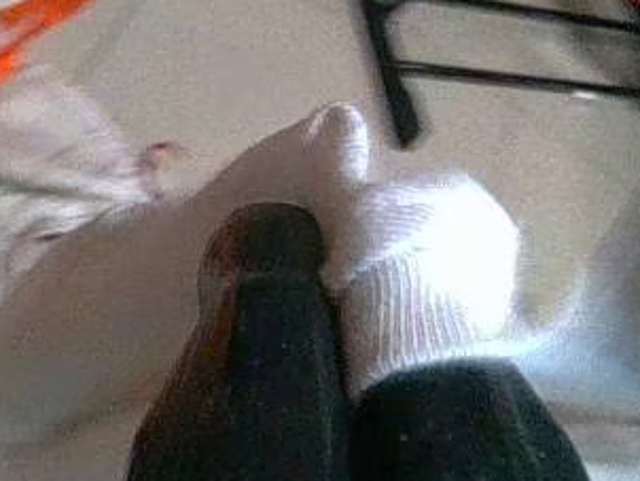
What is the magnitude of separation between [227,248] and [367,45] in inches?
46.53

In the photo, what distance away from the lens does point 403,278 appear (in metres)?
0.074

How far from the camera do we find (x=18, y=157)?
2.759 feet

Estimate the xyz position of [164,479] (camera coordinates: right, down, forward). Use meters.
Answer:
(-0.011, 0.017, 0.063)

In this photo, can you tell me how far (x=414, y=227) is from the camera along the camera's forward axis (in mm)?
80

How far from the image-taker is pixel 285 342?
0.066m

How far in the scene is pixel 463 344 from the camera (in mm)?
70

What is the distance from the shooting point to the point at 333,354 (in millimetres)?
71

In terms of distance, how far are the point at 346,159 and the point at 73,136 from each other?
845 millimetres

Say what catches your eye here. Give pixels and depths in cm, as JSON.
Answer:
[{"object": "white fabric", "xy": [418, 248], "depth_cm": 7.7}]

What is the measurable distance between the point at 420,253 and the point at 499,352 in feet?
0.036

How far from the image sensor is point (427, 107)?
1237 millimetres

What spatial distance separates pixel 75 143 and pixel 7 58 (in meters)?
0.137

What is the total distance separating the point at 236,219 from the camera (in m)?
0.087

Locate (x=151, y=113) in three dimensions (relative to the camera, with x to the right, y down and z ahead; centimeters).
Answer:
(-20.1, -15.1, 100.8)
